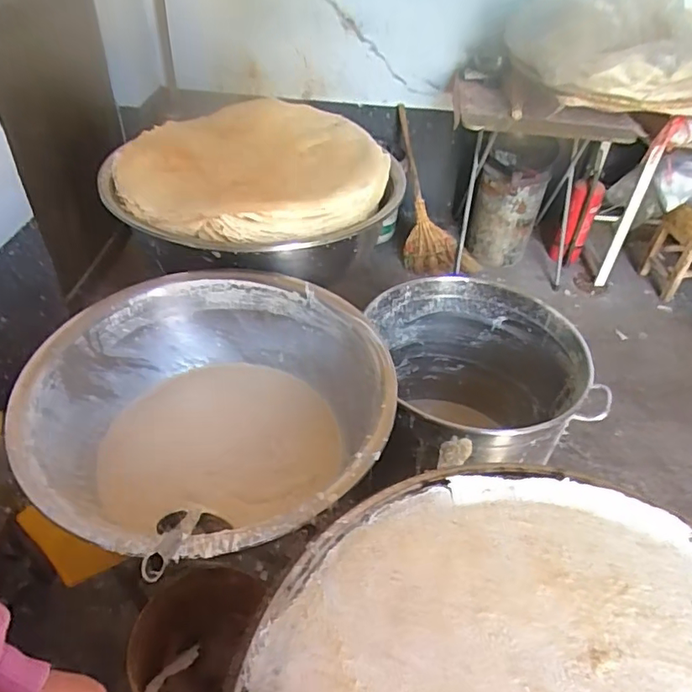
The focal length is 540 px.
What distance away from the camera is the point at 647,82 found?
161.0cm

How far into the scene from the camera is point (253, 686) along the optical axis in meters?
0.49

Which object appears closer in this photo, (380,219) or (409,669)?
(409,669)

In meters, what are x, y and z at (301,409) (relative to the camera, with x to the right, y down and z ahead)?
(-0.086, 0.122, 1.028)

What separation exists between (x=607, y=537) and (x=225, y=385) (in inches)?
28.51

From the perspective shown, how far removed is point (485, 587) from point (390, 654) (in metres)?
0.12

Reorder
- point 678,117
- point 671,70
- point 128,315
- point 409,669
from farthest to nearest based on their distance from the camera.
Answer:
point 678,117
point 671,70
point 128,315
point 409,669

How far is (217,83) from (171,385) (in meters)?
2.10

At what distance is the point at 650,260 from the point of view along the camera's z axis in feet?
7.72

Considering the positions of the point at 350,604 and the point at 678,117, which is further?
the point at 678,117

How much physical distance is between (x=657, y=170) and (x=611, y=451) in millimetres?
1084

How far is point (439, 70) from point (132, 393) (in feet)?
7.59

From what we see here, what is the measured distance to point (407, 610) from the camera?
1.777 feet

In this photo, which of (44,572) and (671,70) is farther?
(671,70)

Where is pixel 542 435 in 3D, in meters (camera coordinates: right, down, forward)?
(0.392, 0.179, 1.063)

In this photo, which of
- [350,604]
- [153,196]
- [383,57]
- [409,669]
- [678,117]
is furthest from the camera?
[383,57]

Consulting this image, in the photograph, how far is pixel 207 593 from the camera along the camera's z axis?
3.474 feet

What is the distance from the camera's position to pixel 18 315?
1.47 m

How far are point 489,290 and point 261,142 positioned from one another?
662 millimetres

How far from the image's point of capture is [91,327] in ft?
3.02

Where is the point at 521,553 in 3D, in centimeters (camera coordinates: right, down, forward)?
(19.7, 23.3, 59.4)

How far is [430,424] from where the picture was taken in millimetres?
1056

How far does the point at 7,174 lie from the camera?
1433mm
